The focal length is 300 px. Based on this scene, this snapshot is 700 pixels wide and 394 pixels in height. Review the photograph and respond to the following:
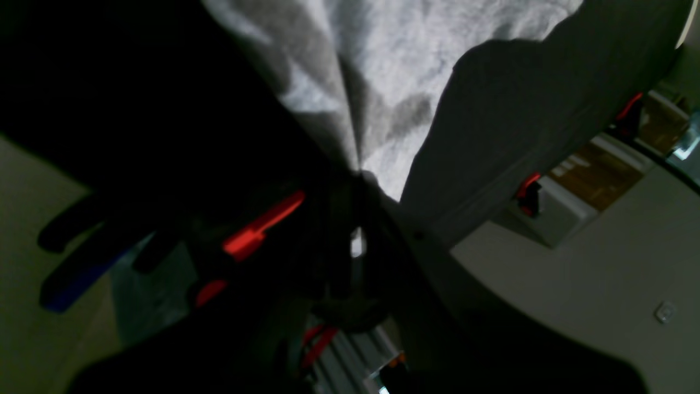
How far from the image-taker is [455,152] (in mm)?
271

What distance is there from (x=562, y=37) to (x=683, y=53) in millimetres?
632

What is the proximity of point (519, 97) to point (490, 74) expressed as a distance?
74mm

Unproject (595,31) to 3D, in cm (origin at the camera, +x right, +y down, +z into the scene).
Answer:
(21.9, -14.8, 26.3)

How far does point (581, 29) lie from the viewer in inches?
9.64

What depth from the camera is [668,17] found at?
0.362m

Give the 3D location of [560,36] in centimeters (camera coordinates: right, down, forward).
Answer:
(16.5, -12.6, 23.1)

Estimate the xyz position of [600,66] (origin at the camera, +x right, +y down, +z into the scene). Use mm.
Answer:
(288, -150, 339)

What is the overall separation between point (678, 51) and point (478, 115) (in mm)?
678

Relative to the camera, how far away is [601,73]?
362 millimetres

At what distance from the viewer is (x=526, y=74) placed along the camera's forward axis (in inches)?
9.63

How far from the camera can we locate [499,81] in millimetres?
227

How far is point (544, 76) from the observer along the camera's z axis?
0.875 feet

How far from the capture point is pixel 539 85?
0.898 feet

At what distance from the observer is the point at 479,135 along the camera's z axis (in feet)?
0.905
